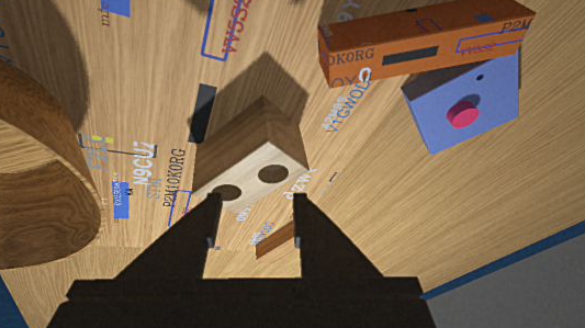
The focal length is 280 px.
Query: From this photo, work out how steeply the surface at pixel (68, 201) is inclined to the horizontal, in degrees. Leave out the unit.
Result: 60
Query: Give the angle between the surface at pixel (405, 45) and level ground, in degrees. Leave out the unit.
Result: 1
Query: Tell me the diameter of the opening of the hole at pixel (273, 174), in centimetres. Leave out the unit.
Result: 2.0
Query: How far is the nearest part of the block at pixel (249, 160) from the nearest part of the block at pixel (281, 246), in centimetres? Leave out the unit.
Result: 11.4
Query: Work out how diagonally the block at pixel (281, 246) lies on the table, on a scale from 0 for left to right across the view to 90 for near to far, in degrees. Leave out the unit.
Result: 47
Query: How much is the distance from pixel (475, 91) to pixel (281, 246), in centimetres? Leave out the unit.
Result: 23.7
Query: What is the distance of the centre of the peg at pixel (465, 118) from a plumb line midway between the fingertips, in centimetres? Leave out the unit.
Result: 14.3
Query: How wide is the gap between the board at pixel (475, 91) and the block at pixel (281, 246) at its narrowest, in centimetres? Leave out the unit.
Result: 16.1
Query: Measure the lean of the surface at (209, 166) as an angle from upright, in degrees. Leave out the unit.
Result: 0
